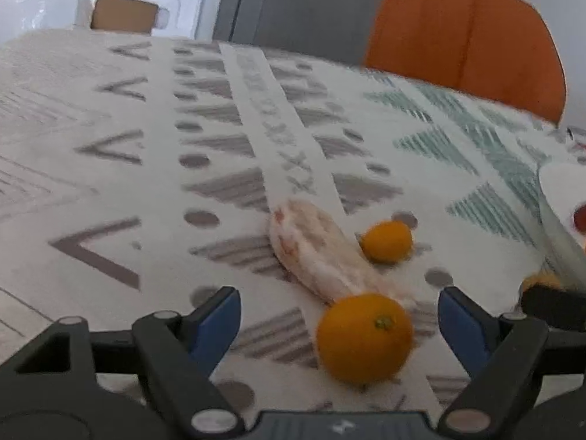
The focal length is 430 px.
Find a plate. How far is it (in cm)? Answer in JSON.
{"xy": [567, 185], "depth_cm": 34.5}
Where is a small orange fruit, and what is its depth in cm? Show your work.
Location: (363, 332)
Edges: (317, 348), (412, 329)
Span in pixels = √((412 - 317)² + (348 - 329)²) = 97 px
True span ≈ 3.8 cm
Depth = focal length · true span / span in pixels = 430 · 3.8 / 97 = 16.8 cm
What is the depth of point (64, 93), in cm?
26.2
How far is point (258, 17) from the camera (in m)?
1.52
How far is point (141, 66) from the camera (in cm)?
33.0
